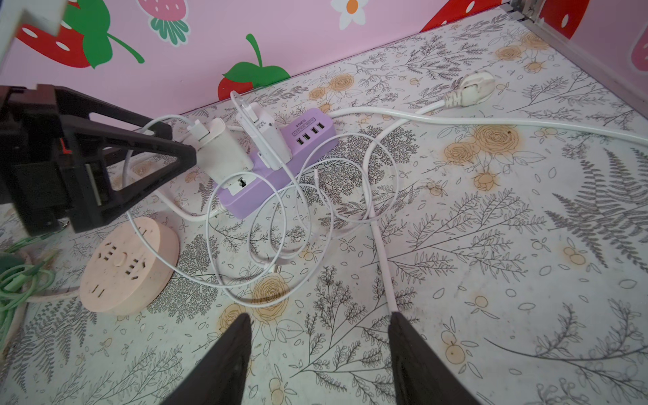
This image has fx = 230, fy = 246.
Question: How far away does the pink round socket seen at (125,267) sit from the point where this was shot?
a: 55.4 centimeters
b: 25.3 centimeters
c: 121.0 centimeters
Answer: b

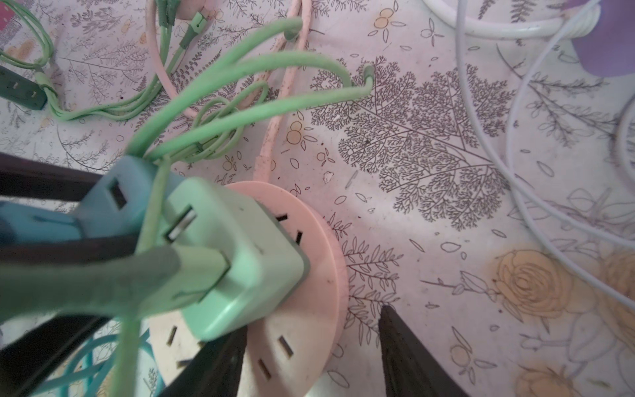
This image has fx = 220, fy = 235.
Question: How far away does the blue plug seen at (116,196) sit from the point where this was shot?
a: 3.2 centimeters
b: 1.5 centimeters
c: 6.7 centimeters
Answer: c

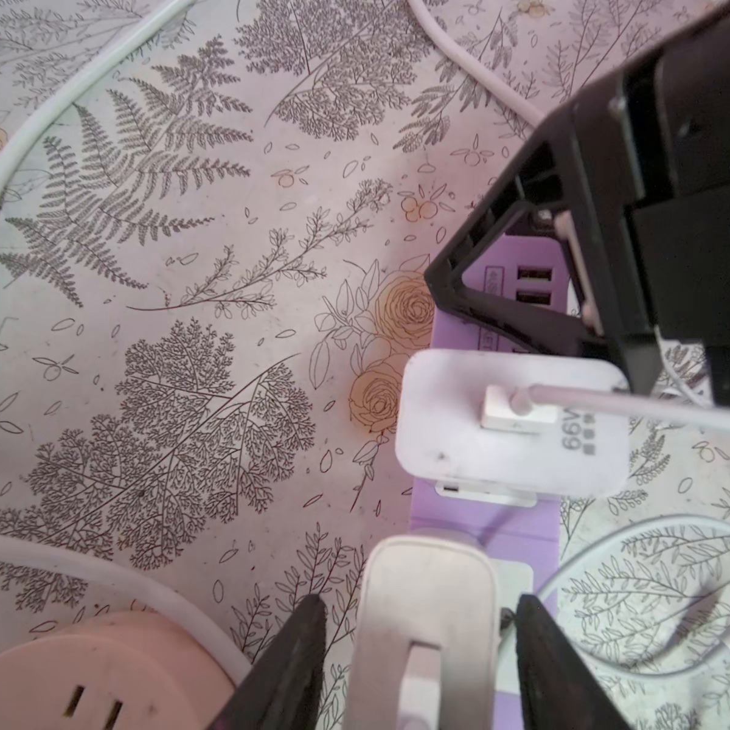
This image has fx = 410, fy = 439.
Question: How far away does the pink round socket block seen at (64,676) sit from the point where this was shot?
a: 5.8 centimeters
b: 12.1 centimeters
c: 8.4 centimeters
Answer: b

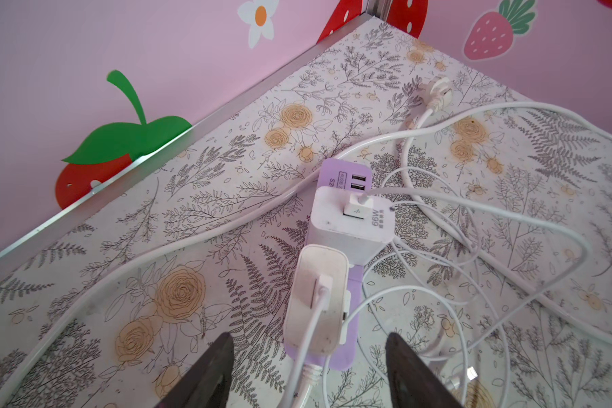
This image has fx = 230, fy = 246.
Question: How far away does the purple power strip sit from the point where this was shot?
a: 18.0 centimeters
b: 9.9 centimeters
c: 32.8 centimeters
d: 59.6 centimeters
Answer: a

